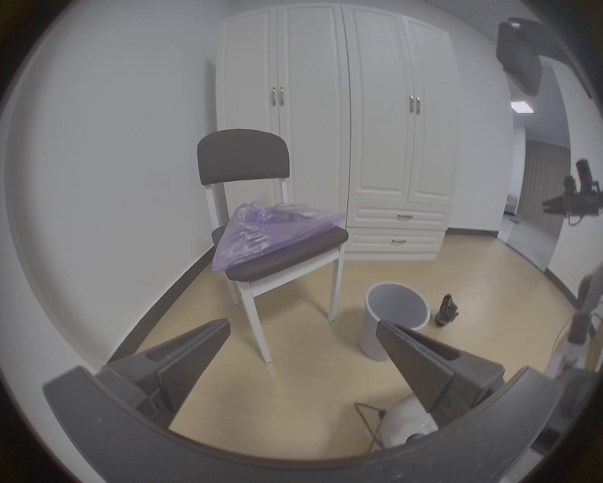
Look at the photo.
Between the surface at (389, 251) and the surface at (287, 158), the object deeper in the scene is the surface at (389, 251).
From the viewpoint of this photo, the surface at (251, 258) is 34 cm away.
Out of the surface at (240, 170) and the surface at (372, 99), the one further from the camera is the surface at (372, 99).
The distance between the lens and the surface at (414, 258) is 109 cm.
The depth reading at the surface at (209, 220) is 115 cm.
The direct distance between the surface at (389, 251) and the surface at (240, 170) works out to 107 cm.
